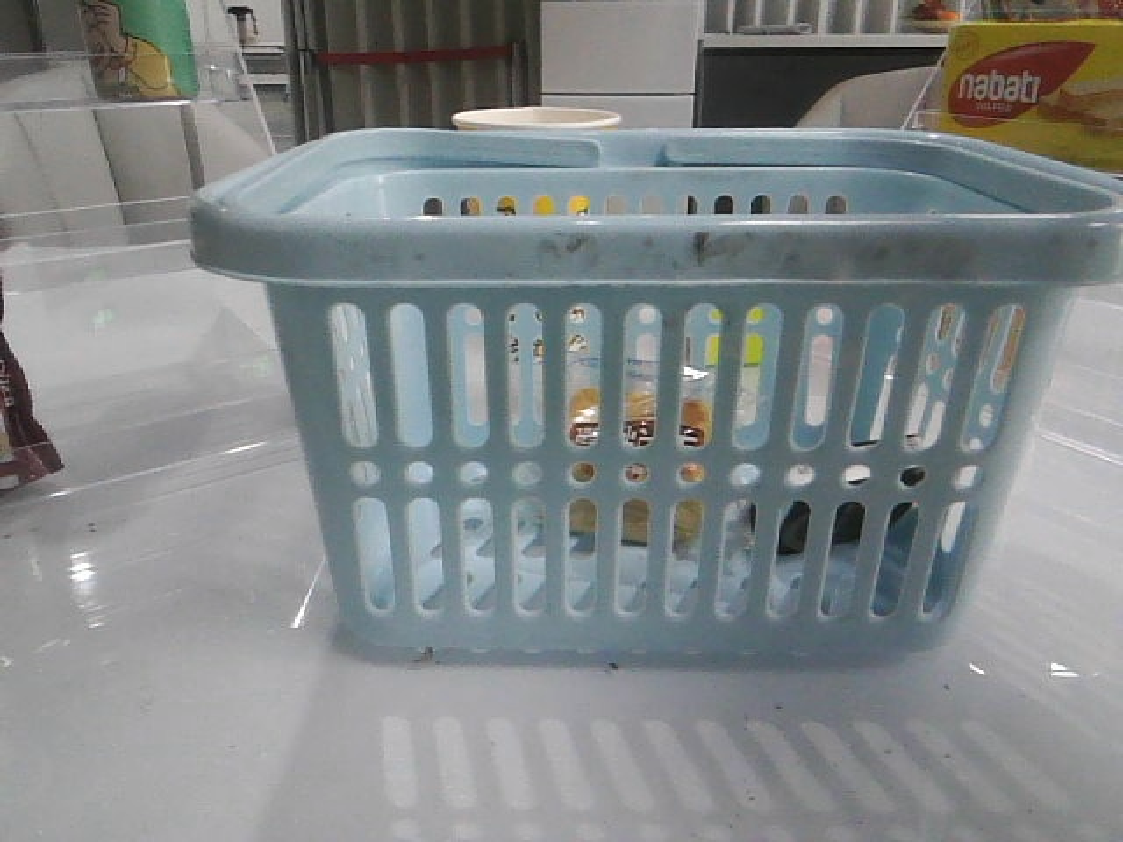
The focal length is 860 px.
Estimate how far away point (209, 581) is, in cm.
40.0
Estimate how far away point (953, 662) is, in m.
0.345
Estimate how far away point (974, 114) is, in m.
0.634
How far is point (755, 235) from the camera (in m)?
0.244
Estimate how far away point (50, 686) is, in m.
0.336
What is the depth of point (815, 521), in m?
0.310
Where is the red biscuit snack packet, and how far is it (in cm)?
(28, 451), 46.9 cm
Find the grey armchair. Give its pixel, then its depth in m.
(885, 97), 1.628 m
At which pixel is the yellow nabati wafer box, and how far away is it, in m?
(1046, 86), 0.591 m
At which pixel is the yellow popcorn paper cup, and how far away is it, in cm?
(530, 118), 68.0 cm
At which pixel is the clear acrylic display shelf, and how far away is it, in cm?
(146, 360), 66.4 cm
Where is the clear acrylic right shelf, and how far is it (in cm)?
(927, 116), 66.6 cm
